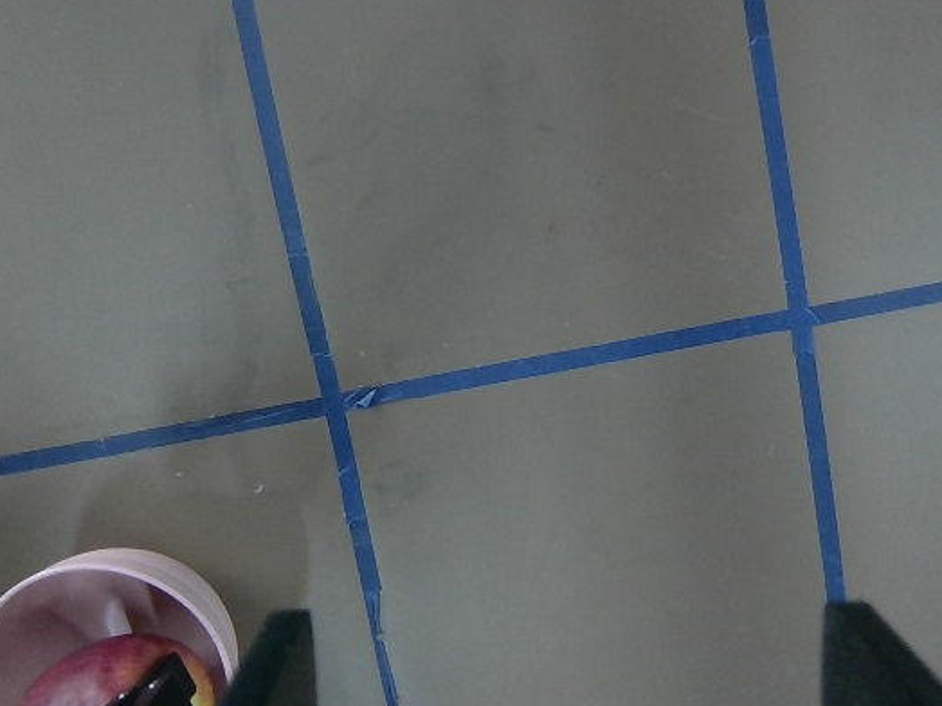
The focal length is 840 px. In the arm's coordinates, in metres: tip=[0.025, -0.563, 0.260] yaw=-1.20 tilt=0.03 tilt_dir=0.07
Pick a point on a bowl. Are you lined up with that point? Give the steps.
Bowl: at (83, 611)
Spot straight below the gripper: (525, 402)
Error right in the picture ≈ -0.223 m
Error up in the picture ≈ -0.099 m
Picture right, in the arm's axes = (cos(yaw), sin(yaw)) = (cos(-1.20), sin(-1.20)) = (0.362, -0.932)
Picture up, in the arm's axes = (-sin(yaw), cos(yaw)) = (0.932, 0.362)
Move = error right × picture right + error up × picture up = -0.223 × (0.362, -0.932) + (-0.099) × (0.932, 0.362) = (-0.173, 0.172) m
New position = tip + move = (0.025, -0.563) + (-0.173, 0.172) = (-0.148, -0.391) m
Length of the move = √((-0.173)² + 0.172²) = 0.244 m
Lined up (within 0.02 m)? 0.244 ≥ 0.02, so no
